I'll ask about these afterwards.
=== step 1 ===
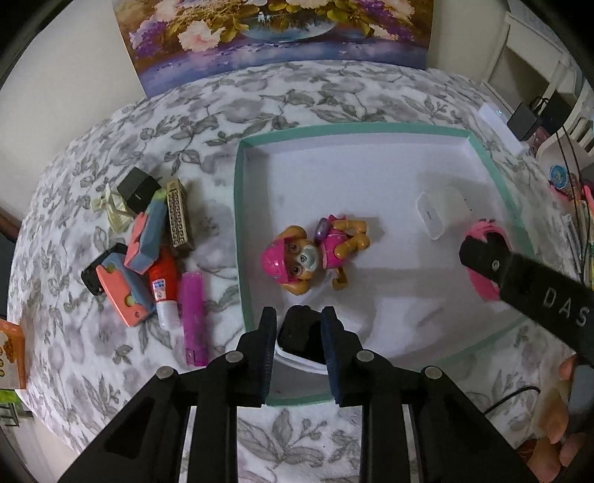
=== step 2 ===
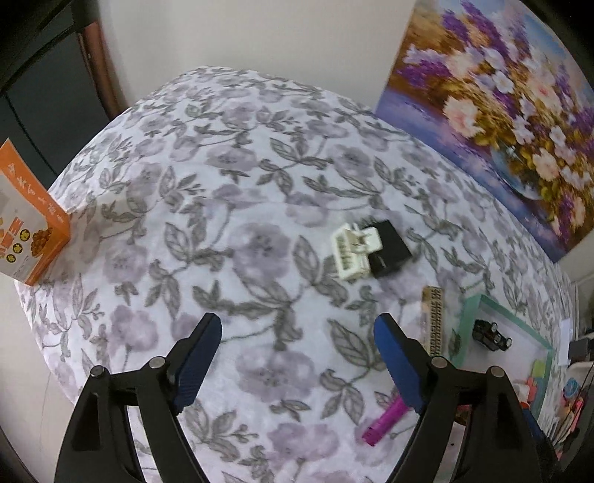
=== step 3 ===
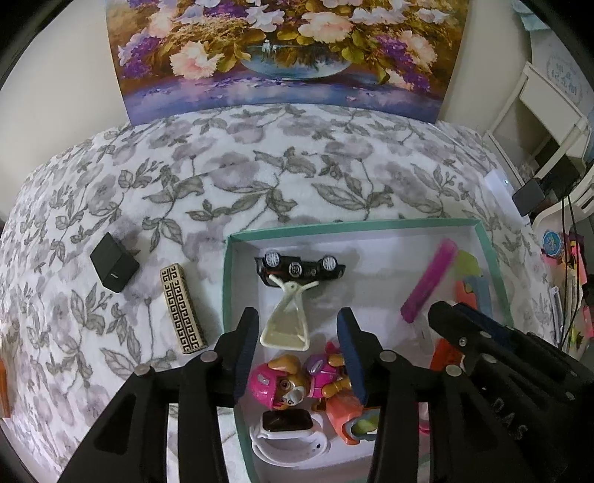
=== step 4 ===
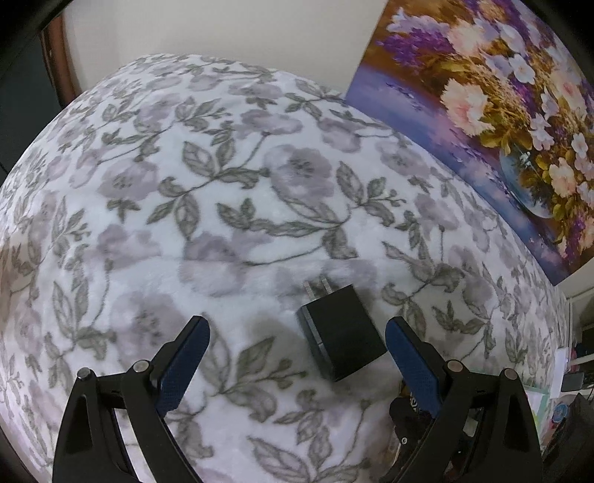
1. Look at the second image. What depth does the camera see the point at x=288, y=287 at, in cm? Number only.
22.6
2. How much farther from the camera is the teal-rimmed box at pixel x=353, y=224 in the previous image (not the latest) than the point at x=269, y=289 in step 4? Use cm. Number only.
5.1
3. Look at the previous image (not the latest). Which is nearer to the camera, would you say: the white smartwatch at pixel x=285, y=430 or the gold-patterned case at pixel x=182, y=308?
white smartwatch
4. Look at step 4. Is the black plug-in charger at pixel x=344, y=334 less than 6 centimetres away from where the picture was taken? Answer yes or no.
no
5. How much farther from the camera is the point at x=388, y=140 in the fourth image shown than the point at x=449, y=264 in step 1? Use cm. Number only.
7.2
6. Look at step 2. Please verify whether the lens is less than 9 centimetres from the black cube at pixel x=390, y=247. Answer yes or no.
no
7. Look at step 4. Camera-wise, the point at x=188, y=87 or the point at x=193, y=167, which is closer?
point at x=193, y=167
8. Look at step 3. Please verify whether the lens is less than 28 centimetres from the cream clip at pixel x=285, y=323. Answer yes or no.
yes
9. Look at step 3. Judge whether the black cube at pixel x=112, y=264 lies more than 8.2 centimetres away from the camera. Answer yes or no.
yes
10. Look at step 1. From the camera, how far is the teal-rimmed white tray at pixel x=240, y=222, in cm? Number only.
17.9
